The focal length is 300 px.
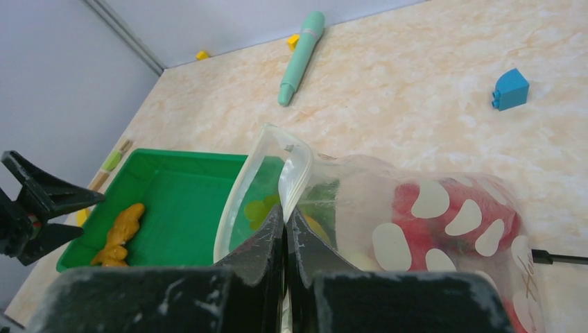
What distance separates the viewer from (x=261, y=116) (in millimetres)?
576

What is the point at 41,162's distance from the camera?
0.69 metres

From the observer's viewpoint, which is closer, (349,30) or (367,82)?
(367,82)

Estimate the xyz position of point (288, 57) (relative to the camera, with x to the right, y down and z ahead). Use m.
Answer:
(-0.012, -0.239, 0.646)

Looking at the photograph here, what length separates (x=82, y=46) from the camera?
0.77 m

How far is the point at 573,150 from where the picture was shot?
30.8 cm

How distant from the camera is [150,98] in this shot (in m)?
0.85

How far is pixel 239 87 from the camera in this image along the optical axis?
2.191 ft

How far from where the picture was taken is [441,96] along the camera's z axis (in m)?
0.42

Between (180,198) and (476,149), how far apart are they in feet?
1.54

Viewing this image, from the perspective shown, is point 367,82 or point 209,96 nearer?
point 367,82

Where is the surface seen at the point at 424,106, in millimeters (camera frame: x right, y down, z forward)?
(183, -88, 421)

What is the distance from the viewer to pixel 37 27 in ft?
2.26

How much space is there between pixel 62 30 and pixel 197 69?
0.33 m

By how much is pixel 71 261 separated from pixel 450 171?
60.5cm

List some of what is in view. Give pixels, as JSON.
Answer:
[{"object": "bag", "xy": [444, 216]}, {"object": "zipper strip", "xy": [231, 201]}]

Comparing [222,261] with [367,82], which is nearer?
[222,261]

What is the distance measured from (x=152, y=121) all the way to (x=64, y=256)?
1.247ft
